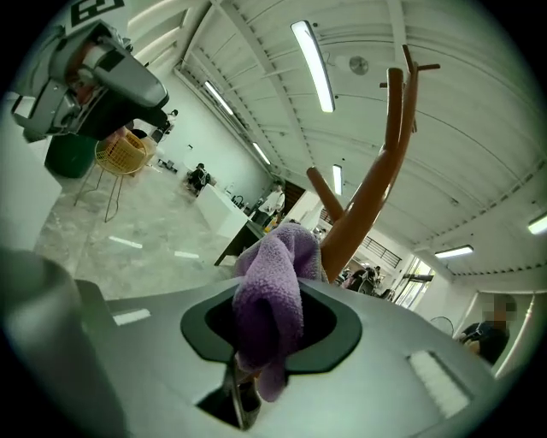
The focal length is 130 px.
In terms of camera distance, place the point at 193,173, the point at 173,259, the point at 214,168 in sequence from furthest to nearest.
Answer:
the point at 214,168 → the point at 193,173 → the point at 173,259

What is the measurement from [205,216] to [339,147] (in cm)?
306.7

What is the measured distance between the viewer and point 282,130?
2.97 meters

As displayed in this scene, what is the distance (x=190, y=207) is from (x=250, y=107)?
9.615 ft

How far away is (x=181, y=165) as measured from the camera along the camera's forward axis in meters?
3.77

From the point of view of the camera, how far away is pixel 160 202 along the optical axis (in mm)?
1769

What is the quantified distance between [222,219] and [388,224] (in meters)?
4.28

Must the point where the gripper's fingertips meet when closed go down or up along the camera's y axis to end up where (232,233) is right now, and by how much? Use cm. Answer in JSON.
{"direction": "down", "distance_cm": 31.0}

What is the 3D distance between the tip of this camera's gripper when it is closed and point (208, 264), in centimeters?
166.2

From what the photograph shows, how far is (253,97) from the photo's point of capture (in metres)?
2.40

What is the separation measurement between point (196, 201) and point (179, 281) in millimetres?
2436

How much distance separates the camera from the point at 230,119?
365.3 cm

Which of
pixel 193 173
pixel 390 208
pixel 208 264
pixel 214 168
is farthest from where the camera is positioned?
pixel 214 168

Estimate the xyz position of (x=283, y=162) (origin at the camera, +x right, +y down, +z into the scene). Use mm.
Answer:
(370, -1954, 4652)

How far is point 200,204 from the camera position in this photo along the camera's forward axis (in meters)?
2.78

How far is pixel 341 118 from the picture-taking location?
5.313ft

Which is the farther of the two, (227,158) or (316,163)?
(227,158)

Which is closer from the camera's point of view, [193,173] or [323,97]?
[323,97]

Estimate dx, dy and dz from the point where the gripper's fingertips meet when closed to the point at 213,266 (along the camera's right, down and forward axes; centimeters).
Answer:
(-74.7, 59.0, 137.4)

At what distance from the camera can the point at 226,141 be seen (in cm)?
424.0

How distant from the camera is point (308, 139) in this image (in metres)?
2.67

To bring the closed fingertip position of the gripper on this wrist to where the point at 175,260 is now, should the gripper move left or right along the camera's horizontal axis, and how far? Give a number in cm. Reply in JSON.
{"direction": "left", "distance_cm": 101.4}

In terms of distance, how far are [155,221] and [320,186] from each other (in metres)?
2.00

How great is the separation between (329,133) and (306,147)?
34.47 inches

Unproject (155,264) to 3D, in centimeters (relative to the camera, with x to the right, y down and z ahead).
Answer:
(-106.5, 45.0, 89.6)

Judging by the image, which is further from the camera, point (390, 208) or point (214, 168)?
point (214, 168)

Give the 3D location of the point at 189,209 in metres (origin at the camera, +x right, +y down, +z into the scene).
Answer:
(-1.731, -0.124, 2.400)
